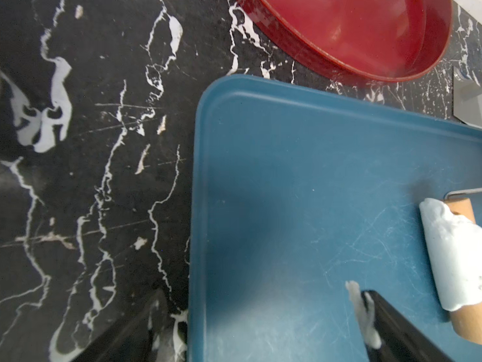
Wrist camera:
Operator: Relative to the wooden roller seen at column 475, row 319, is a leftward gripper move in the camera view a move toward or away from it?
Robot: away from
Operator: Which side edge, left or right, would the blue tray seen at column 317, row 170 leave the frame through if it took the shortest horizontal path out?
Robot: right
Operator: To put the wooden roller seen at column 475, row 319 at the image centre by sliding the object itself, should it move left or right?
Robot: left
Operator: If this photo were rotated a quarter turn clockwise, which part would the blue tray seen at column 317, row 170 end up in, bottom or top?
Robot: bottom
